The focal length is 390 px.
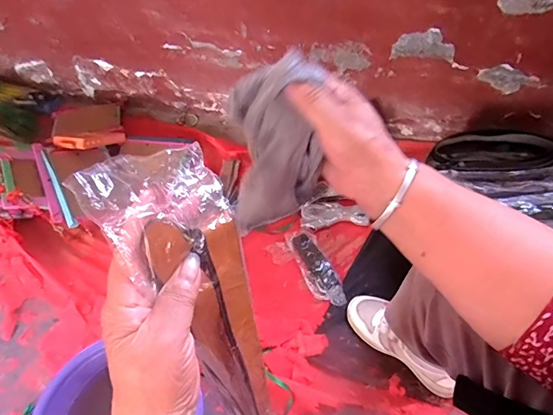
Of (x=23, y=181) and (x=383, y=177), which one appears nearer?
(x=383, y=177)

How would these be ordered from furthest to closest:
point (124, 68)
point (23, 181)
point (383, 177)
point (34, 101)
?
1. point (34, 101)
2. point (124, 68)
3. point (23, 181)
4. point (383, 177)

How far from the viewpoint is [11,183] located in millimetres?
927

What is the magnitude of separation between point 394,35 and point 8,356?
3.613ft

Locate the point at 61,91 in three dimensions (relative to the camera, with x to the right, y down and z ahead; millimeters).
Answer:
(-723, -391, 1322)

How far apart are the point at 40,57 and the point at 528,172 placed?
1366 millimetres

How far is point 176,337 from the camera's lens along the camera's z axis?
0.762 feet

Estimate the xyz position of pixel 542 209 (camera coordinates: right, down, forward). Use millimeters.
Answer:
(469, 3, 695)

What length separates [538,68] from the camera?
855 millimetres

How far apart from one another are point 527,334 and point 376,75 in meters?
0.791

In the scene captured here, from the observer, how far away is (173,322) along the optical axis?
236mm

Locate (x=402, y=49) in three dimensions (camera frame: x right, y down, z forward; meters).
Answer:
(0.287, -0.360, 0.896)

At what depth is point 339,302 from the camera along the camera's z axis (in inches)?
33.25

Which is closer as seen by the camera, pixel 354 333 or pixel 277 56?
pixel 354 333

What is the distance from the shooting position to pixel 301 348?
792 mm

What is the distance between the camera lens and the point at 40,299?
0.934m

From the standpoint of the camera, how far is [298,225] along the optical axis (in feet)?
3.161

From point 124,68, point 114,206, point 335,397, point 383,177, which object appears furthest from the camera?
point 124,68

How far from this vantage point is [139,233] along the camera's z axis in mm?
238

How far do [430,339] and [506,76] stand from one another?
0.715 meters

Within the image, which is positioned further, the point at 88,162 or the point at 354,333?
the point at 88,162

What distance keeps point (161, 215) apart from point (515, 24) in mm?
866

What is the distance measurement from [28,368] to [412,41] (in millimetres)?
1094
